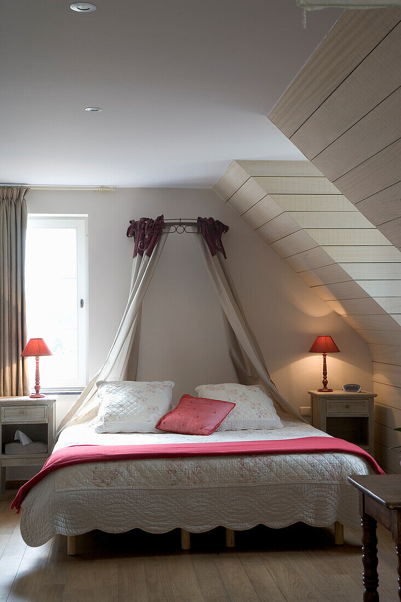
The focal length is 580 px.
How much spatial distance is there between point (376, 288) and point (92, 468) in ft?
7.31

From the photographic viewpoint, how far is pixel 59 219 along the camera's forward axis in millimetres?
5039

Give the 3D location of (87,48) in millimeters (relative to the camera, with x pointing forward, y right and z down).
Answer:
(2396, -466, -1042)

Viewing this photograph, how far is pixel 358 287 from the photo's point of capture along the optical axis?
162 inches

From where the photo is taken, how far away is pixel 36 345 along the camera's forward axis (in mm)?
4496

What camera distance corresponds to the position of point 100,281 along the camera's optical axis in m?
4.93

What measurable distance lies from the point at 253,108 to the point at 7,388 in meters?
2.96

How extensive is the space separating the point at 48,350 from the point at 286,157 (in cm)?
231

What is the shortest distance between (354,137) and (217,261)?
2115 millimetres

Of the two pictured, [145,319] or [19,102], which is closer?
[19,102]

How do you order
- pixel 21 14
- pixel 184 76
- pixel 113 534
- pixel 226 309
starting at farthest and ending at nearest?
pixel 226 309
pixel 113 534
pixel 184 76
pixel 21 14

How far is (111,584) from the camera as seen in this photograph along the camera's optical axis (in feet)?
9.69

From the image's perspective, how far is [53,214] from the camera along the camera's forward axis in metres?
4.94

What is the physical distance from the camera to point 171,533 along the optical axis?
12.1 feet

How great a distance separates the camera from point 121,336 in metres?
4.50

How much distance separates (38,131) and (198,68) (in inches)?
50.7

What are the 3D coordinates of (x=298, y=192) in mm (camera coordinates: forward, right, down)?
(4047, 688, -759)

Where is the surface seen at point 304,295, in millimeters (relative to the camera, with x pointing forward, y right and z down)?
(5094, 914, -51)

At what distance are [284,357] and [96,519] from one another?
2364mm

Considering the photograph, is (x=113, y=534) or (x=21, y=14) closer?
(x=21, y=14)

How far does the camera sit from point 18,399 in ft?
14.5

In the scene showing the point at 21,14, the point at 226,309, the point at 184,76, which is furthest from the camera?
the point at 226,309

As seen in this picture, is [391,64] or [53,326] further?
[53,326]
